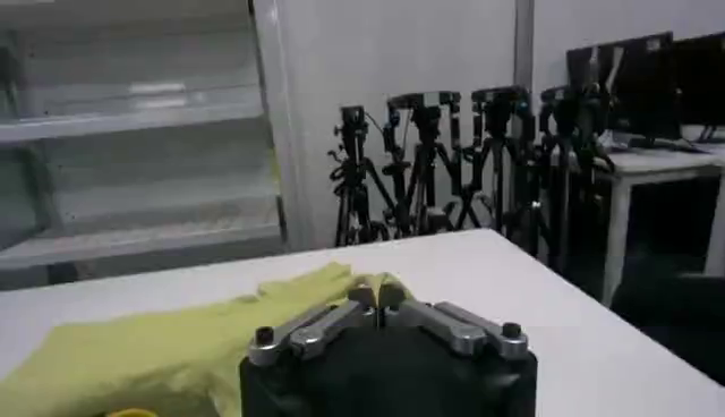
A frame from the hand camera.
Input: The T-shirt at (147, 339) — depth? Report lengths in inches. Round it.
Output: 18 inches
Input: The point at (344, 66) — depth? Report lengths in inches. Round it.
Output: 64 inches
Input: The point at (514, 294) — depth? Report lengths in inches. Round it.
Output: 21 inches
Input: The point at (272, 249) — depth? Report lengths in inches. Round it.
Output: 61 inches
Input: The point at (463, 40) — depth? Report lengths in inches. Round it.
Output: 66 inches
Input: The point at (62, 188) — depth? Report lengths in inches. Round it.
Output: 56 inches
